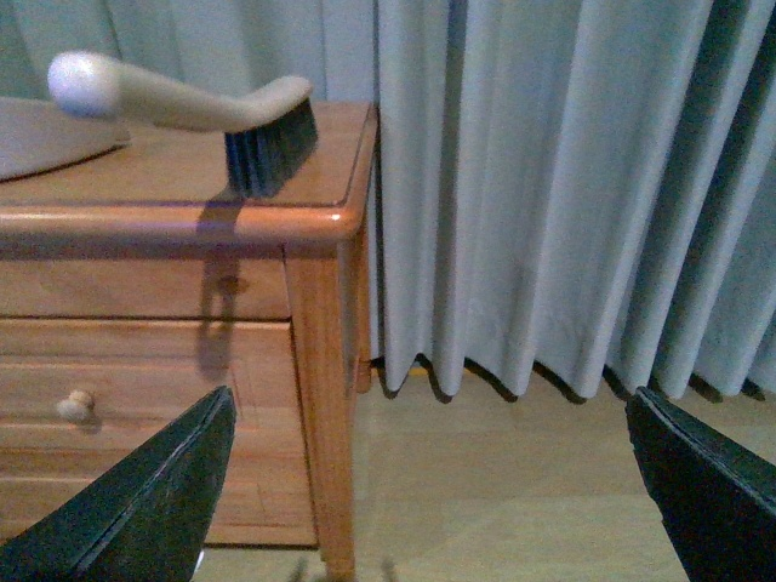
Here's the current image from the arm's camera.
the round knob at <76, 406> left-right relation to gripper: Left
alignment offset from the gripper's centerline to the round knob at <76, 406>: 27.9 cm to the left and 22.1 cm down
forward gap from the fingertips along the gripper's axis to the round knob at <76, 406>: 23.5 cm
